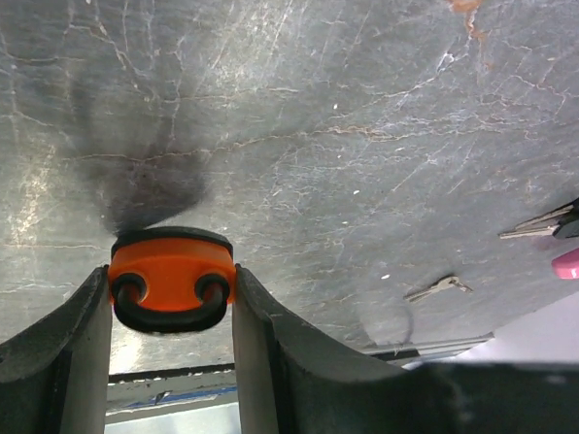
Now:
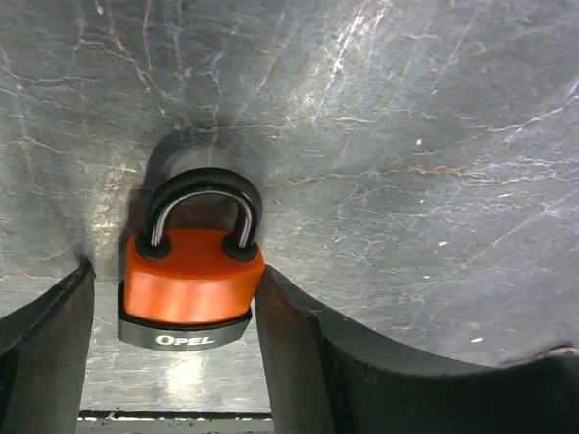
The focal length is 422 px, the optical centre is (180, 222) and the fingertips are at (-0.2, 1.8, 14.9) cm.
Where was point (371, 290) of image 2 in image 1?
[302, 238]
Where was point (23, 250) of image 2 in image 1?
[4, 219]
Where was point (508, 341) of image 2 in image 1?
[408, 275]
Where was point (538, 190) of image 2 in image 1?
[422, 144]
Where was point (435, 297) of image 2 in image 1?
[352, 240]
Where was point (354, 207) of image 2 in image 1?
[287, 164]
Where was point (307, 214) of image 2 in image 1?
[251, 171]
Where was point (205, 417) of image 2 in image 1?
[161, 375]
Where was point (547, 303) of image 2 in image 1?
[434, 239]
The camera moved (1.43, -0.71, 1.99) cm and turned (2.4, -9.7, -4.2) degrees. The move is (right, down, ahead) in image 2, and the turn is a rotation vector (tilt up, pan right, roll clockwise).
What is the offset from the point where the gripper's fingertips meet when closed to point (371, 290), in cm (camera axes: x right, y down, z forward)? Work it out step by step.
Same point in image 1: (302, 238)
Lens distortion: small, but there's too little parallax to triangulate reliably
Depth by eye ≈ 18.3 cm
Right of the camera = (x − centre x) × depth / focal length = (371 − 180) × 18.3 / 422 = 8.3 cm
Down from the camera = (y − centre y) × depth / focal length = (290 − 222) × 18.3 / 422 = 2.9 cm
Offset = (right, down, depth) − fingertips = (8.3, 2.9, 18.3) − (-0.2, 1.8, 14.9) = (8.5, 1.1, 3.4) cm
Between the fingers? no
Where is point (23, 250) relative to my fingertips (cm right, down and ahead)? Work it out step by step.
Same point in image 1: (4, 219)
Lens distortion: small
Without the rotation = (4, 219) rotated by (-2.4, 9.7, 4.2) degrees = (83, 227)
Disparity in x = 83 − 23 = 60 px
Pixels from centre = 83 − 180 = -97 px
Depth = (focal length × move right − pixels from centre × move ahead) / disparity = (422 × 1.43 − (-97) × 1.99) / 60 = (603.46 − (-193.03)) / 60 = 796.49 / 60 = 13.3 cm
Right of the camera = (x − centre x) × depth / focal length = (23 − 180) × 13.3 / 422 = -4.9 cm
Down from the camera = (y − centre y) × depth / focal length = (250 − 222) × 13.3 / 422 = 0.9 cm
Offset = (right, down, depth) − fingertips = (-4.9, 0.9, 13.3) − (-0.2, 1.8, 14.9) = (-4.7, -0.9, -1.6) cm
Between the fingers? no
